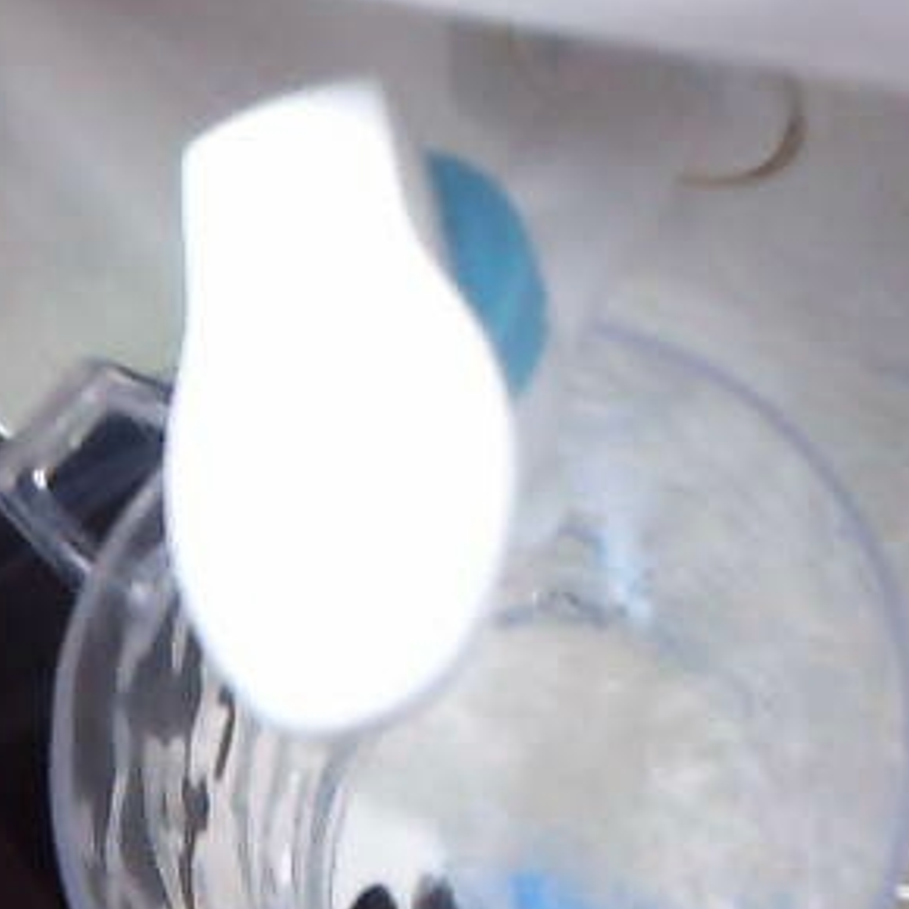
(1) In the image, to move the blue tap at pixel [503, 261] to the switch at pixel [336, 412], is the direction down or up?
Solution: Down.
(2) Is the blue tap at pixel [503, 261] under 0.9 cm wide? (yes/no)
Solution: No.
